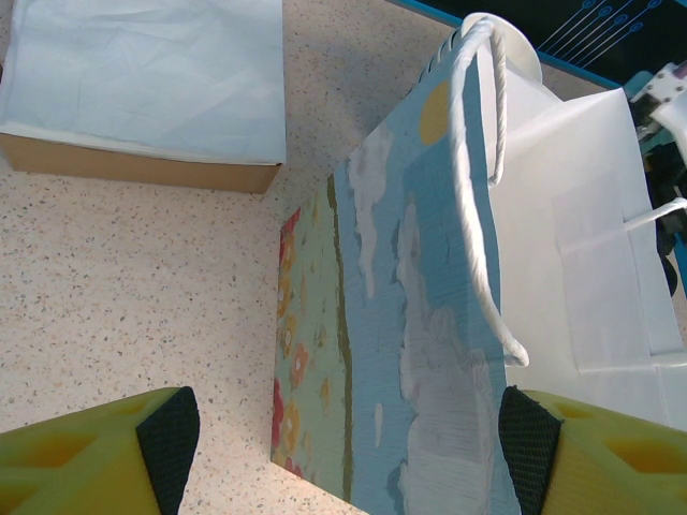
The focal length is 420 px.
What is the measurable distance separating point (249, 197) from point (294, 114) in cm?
11.5

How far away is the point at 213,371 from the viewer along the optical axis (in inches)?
13.73

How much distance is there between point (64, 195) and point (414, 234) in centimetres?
30.3

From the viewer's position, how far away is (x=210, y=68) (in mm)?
358

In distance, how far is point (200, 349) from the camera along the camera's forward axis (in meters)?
0.350

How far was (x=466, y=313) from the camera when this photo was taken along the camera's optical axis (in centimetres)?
15.5

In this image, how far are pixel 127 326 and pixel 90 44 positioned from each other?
0.732 ft

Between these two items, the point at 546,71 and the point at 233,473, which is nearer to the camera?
the point at 233,473

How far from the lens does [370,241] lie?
22.8 centimetres

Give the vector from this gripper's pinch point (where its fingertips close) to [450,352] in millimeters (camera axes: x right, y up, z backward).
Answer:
(40, -3, -68)

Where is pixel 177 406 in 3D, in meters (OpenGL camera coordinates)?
(-0.033, -0.030, -0.083)

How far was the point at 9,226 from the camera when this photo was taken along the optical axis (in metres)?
0.318

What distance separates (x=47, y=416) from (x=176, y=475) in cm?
28.5

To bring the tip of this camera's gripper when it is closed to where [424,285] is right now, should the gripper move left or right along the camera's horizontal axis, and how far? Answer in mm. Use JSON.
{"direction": "right", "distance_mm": 34}

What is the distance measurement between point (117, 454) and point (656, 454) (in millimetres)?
85

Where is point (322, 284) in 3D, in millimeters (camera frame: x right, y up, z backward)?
(-14, -19, -289)

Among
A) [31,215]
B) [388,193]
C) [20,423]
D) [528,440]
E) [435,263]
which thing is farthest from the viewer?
[31,215]

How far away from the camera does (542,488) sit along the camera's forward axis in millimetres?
75

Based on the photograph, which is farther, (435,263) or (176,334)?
(176,334)

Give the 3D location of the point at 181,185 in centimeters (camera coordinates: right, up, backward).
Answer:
(-14.5, 6.5, -37.5)

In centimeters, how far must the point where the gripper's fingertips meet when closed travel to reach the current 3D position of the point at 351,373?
14.6

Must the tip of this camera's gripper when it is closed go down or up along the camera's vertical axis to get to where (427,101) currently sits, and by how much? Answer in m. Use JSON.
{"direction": "up", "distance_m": 0.105}

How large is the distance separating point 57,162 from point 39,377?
0.163 m

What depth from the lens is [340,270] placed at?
263mm

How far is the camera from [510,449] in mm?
88

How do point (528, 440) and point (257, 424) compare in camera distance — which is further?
point (257, 424)

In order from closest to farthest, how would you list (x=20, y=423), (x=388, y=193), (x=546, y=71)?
(x=388, y=193) → (x=20, y=423) → (x=546, y=71)
